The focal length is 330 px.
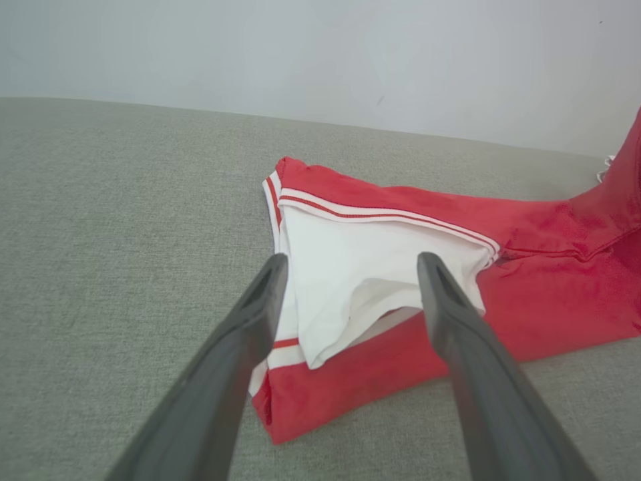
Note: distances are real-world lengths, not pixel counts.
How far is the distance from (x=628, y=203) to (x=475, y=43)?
0.449 m

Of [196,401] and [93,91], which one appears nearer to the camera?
[196,401]

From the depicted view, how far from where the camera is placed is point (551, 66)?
1.895ft

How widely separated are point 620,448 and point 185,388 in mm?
246

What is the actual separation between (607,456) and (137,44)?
72.1 cm

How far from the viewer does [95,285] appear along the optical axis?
198mm

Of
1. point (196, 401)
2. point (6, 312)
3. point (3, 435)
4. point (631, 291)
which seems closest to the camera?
point (196, 401)

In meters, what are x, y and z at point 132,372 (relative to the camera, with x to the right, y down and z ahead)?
(-0.095, 0.067, 0.167)

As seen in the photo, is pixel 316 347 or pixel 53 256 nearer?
pixel 316 347

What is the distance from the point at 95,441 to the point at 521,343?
242 millimetres

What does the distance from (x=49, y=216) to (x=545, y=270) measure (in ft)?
1.210

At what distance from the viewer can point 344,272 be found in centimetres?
19.6

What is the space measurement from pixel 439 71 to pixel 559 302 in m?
0.502

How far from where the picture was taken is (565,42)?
21.75 inches

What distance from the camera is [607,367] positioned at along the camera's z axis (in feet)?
0.642

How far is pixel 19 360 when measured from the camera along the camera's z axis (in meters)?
0.165

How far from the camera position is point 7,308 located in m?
0.183

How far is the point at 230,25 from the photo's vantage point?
518 mm

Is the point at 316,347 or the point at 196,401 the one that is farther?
the point at 316,347

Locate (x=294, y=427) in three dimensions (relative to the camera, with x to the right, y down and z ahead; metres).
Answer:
(-0.012, 0.089, 0.149)

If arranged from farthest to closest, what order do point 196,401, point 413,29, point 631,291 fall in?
point 413,29, point 631,291, point 196,401

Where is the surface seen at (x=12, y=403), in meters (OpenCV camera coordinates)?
(-0.145, 0.077, 0.152)

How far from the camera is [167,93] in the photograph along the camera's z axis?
0.571 metres
